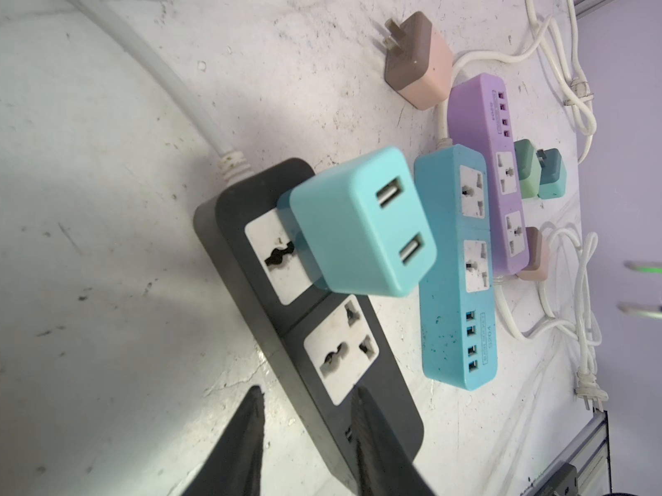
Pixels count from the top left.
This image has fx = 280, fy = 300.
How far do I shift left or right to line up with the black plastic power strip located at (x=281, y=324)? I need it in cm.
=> 1.1 centimeters to the left
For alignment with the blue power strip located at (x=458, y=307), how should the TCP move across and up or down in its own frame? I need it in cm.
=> 9.9 centimeters to the right; 3.1 centimeters down
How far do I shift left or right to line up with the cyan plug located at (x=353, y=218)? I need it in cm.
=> 1.2 centimeters to the right
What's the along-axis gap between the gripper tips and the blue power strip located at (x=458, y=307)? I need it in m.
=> approximately 0.087 meters
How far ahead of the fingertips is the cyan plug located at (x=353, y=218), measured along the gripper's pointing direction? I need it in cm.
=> approximately 1.2 centimeters
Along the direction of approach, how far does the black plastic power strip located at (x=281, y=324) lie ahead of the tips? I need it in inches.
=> approximately 0.9 inches
